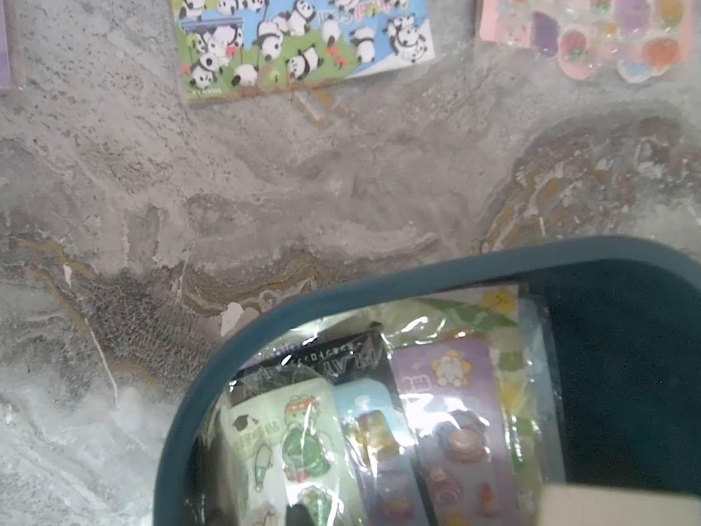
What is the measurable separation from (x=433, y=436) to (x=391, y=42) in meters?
0.135

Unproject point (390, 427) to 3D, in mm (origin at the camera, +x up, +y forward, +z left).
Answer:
(-54, 147, -13)

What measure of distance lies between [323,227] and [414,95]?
0.197 feet

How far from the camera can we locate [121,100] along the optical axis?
0.139m

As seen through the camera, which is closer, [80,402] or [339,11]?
[80,402]

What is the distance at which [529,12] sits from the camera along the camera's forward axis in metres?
0.187

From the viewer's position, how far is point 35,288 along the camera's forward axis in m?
0.128

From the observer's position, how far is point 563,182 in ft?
0.640

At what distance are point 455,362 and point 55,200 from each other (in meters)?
0.152

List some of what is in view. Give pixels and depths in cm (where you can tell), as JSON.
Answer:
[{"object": "green dinosaur sheet", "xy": [309, 443], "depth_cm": 13.5}, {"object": "dark teal storage box", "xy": [317, 309]}]

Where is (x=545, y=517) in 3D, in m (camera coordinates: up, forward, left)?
(-0.038, 0.072, -0.030)

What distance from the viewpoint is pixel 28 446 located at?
12.6 cm

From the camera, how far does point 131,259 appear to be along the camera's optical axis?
0.139 meters

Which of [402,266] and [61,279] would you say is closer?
[61,279]

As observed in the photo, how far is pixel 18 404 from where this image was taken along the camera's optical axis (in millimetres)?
125

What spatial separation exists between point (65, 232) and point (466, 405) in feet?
0.504

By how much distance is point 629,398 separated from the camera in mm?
161
